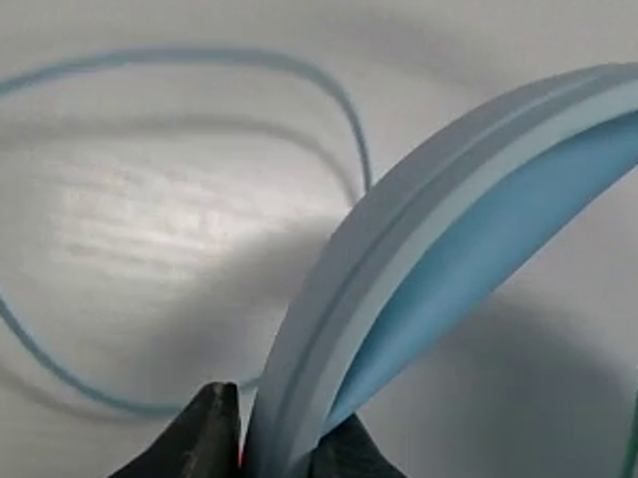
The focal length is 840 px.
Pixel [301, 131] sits 23.0 centimeters from the camera.
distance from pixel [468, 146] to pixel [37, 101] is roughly 12.1 centimeters
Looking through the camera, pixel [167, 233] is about 20.9 centimeters away.
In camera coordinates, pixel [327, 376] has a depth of 11.1 centimeters.
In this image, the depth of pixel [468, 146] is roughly 12.3 centimeters.
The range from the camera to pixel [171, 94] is 21.7 centimeters.
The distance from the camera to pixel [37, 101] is 20.2 centimeters.
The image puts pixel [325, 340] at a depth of 11.2 centimeters.
